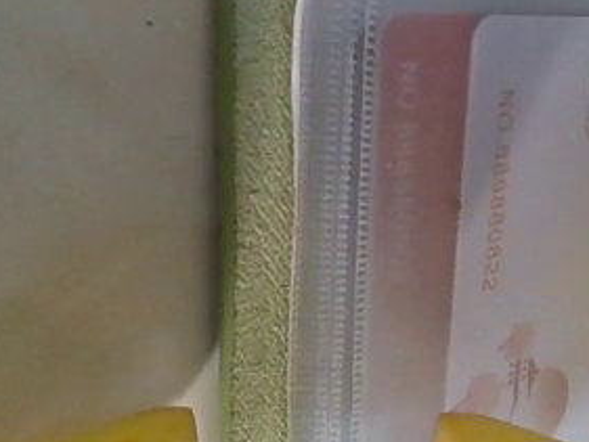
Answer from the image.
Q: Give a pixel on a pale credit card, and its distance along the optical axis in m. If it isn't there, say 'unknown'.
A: (575,210), 0.117m
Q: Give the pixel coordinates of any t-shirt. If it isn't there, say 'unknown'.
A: unknown
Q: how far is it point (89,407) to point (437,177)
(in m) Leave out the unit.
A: 0.048
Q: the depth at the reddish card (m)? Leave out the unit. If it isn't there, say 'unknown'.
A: 0.098
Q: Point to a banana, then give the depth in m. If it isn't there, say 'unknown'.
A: unknown
